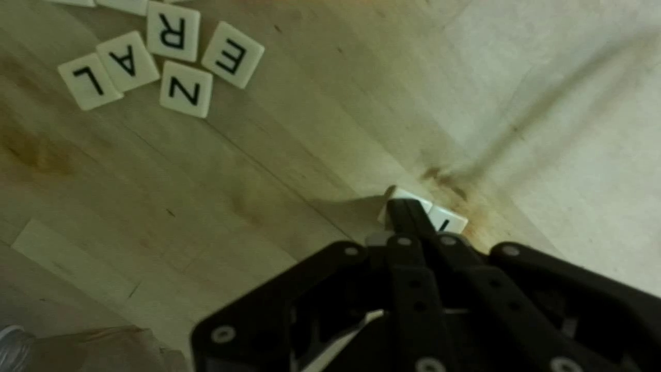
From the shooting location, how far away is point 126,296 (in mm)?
199

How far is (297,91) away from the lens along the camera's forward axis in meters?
0.154

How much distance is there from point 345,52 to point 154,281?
14.7cm

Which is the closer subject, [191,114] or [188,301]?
[191,114]

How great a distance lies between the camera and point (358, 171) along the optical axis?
6.59 inches

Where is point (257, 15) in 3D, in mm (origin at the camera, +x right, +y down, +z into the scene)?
(-28, -65, 143)

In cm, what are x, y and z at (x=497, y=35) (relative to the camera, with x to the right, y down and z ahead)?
(6.2, -5.8, 14.4)

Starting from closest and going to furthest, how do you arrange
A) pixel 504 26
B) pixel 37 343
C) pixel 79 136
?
pixel 504 26 → pixel 79 136 → pixel 37 343

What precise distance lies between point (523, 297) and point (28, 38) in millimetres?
194

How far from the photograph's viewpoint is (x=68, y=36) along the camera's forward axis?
5.80 inches

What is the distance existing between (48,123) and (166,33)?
6.9cm

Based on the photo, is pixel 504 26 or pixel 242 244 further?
pixel 242 244

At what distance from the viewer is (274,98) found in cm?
15.5

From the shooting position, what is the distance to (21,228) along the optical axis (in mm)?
183

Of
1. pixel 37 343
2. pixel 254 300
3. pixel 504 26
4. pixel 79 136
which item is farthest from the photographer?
pixel 37 343

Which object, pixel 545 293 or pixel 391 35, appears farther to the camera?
pixel 391 35

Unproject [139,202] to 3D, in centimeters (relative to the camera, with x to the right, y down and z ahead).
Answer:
(-9.0, 0.7, 17.6)

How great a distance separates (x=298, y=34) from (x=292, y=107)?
2.8 centimetres

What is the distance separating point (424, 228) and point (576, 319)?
53mm

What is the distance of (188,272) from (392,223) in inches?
4.32

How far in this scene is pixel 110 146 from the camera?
16.5 cm

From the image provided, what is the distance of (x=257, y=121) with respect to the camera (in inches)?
6.27

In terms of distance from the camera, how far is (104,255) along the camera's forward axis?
189 millimetres
